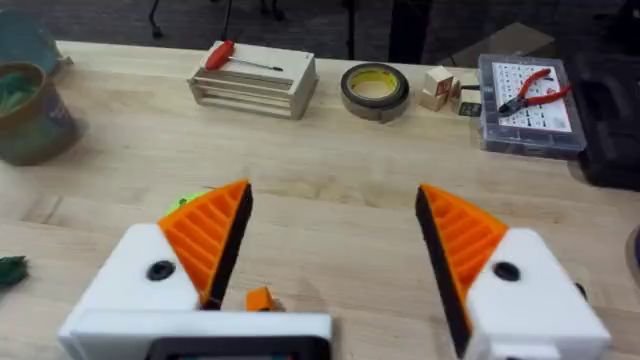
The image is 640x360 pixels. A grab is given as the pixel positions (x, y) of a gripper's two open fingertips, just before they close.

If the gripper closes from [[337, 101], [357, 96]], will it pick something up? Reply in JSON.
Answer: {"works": true}

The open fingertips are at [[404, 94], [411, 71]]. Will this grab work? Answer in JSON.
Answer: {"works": false, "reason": "finger_hits_object"}

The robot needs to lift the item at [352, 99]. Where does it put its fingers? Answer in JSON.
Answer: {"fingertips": [[380, 94], [395, 127]]}

